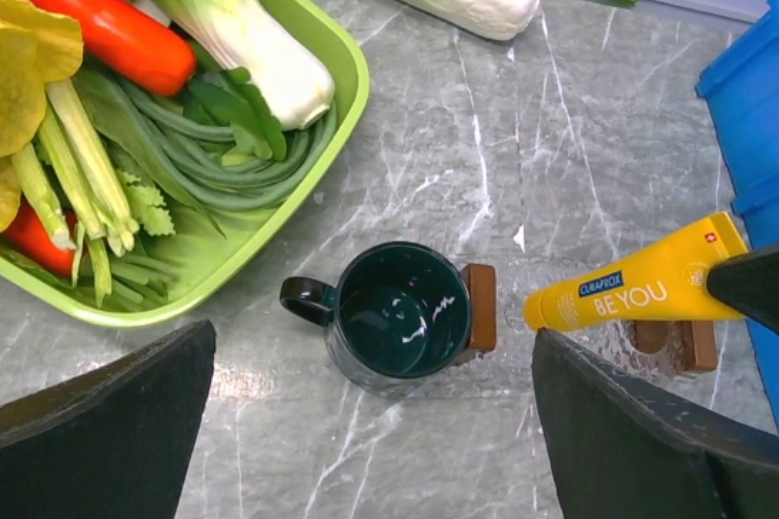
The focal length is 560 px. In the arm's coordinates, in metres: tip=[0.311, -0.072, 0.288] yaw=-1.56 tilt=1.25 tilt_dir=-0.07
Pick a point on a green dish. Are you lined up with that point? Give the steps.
Green dish: pixel (204, 257)
Spot straight below the gripper: (293, 427)
Error right in the picture ≈ -0.077 m
Error up in the picture ≈ 0.119 m
Picture right, in the arm's axes = (cos(yaw), sin(yaw)) = (cos(-1.56), sin(-1.56)) = (0.011, -1.000)
Picture up, in the arm's axes = (-sin(yaw), cos(yaw)) = (1.000, 0.011)
Move = error right × picture right + error up × picture up = -0.077 × (0.011, -1.000) + 0.119 × (1.000, 0.011) = (0.118, 0.078) m
Target = tip + move = (0.311, -0.072) + (0.118, 0.078) = (0.429, 0.006) m
Length of the move = √(0.118² + 0.078²) = 0.141 m
Lined up (within 0.02 m)? 0.141 ≥ 0.02, so no
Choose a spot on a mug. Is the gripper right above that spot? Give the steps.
Mug: pixel (398, 321)
Spot straight below the gripper: (293, 427)
Error right in the picture ≈ 0.072 m
Error up in the picture ≈ 0.080 m
Picture right, in the arm's axes = (cos(yaw), sin(yaw)) = (cos(-1.56), sin(-1.56)) = (0.011, -1.000)
Picture up, in the arm's axes = (-sin(yaw), cos(yaw)) = (1.000, 0.011)
Move = error right × picture right + error up × picture up = 0.072 × (0.011, -1.000) + 0.080 × (1.000, 0.011) = (0.081, -0.071) m
Target = tip + move = (0.311, -0.072) + (0.081, -0.071) = (0.392, -0.143) m
Length of the move = √(0.081² + (-0.071)²) = 0.108 m
Lined up (within 0.02 m)? 0.108 ≥ 0.02, so no
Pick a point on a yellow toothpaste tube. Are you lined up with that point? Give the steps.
Yellow toothpaste tube: pixel (658, 283)
Spot straight below the gripper: (293, 427)
Error right in the picture ≈ 0.139 m
Error up in the picture ≈ 0.049 m
Picture right, in the arm's axes = (cos(yaw), sin(yaw)) = (cos(-1.56), sin(-1.56)) = (0.011, -1.000)
Picture up, in the arm's axes = (-sin(yaw), cos(yaw)) = (1.000, 0.011)
Move = error right × picture right + error up × picture up = 0.139 × (0.011, -1.000) + 0.049 × (1.000, 0.011) = (0.051, -0.138) m
Target = tip + move = (0.311, -0.072) + (0.051, -0.138) = (0.362, -0.210) m
Length of the move = √(0.051² + (-0.138)²) = 0.147 m
Lined up (within 0.02 m)? 0.147 ≥ 0.02, so no
